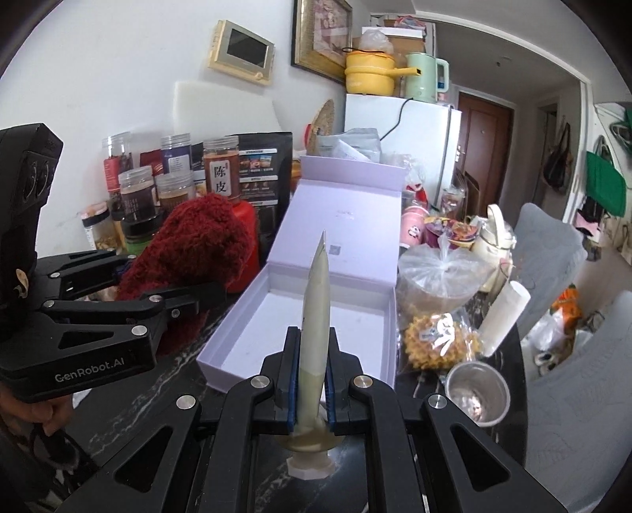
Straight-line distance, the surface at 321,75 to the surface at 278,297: 93 cm.
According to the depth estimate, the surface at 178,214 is 13 cm from the camera.
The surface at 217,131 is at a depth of 49 cm.
